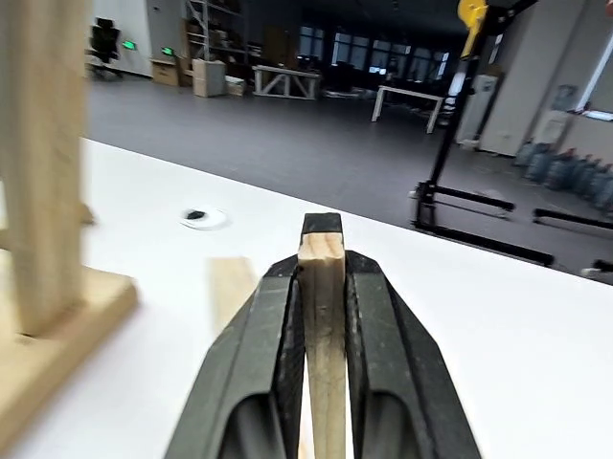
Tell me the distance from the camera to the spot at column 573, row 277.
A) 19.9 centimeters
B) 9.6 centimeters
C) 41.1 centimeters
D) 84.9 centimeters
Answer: C)
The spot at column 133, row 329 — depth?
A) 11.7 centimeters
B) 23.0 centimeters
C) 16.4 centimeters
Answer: B)
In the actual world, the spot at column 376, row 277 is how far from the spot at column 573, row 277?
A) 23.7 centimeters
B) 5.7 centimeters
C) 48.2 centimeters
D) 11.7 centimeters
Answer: C)
